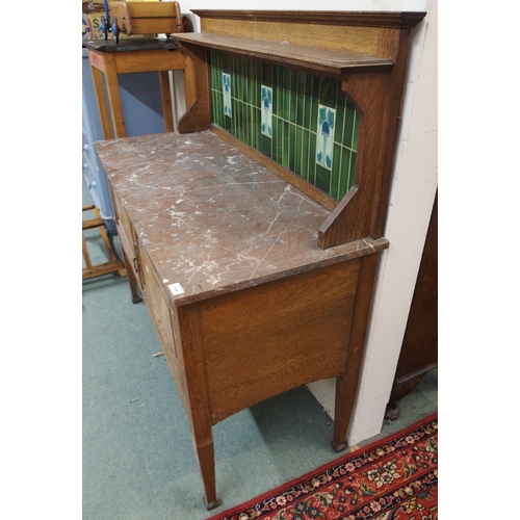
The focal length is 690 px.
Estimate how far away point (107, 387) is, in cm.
276.3
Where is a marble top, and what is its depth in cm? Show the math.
Position in the image: (216, 213)
Opposite edges: (94, 145), (383, 249)
Span in pixels = sqrt((383 - 94)^2 + (249 - 145)^2) = 307 px
Real span ≈ 96.2 cm
Distance from the camera = focal length * real span / span in pixels = 690 * 96.2 / 307 = 216.2 cm
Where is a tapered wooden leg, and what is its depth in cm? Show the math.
Position in the image: (198, 399)
Opposite edges: (187, 306), (212, 508)
Span in pixels = sqrt((212 - 187)^2 + (508 - 306)^2) = 204 px
Real span ≈ 59.0 cm
Distance from the camera = focal length * real span / span in pixels = 690 * 59.0 / 204 = 199.6 cm
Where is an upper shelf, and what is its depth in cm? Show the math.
Position in the image: (291, 53)
Opposite edges: (175, 36), (391, 68)
Span in pixels = sqrt((391 - 175)^2 + (68 - 36)^2) = 218 px
Real span ≈ 58.2 cm
Distance from the camera = focal length * real span / span in pixels = 690 * 58.2 / 218 = 184.2 cm
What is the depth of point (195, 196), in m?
2.288
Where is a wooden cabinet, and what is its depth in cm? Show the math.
Position in the image: (262, 218)
Opposite edges: (208, 505), (304, 15)
Span in pixels = sqrt((304 - 208)^2 + (505 - 15)^2) = 499 px
Real span ≈ 147.2 cm
Distance from the camera = focal length * real span / span in pixels = 690 * 147.2 / 499 = 203.5 cm
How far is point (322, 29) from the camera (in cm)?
199.2
